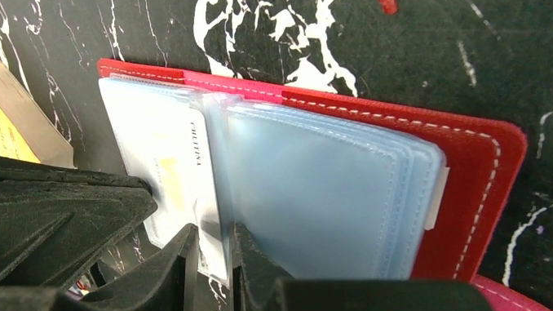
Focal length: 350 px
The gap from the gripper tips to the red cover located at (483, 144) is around 0.101 metres.
